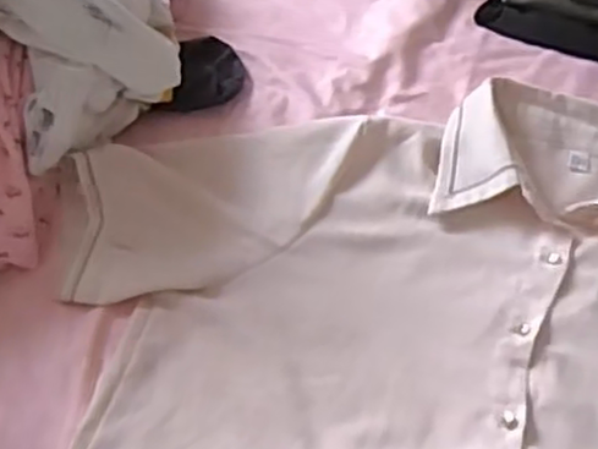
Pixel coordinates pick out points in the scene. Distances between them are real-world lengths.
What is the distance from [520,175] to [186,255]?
0.924 feet

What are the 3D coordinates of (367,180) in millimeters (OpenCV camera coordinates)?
(57, -39, 751)

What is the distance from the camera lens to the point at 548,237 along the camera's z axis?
2.370 feet

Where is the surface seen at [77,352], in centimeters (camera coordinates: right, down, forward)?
(-17.5, 9.9, 68.1)

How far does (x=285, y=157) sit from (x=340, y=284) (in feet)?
0.445

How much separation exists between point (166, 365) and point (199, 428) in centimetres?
5.6

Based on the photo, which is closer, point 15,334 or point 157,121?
point 15,334

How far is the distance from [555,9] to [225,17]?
33.6 centimetres

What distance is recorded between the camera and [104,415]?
0.637 meters

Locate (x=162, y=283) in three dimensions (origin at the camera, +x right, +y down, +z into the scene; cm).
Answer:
(-11.1, 4.6, 69.5)

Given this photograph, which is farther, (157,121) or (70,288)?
(157,121)

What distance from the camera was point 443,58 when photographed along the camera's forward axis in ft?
2.767

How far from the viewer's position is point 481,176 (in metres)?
0.740

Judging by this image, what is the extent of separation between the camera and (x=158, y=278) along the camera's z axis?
2.289 feet

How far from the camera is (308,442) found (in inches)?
24.42

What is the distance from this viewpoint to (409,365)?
66.1 centimetres

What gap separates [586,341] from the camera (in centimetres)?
67.2

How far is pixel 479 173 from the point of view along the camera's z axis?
74.3cm

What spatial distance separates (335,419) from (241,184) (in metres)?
0.217

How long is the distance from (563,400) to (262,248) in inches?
9.65
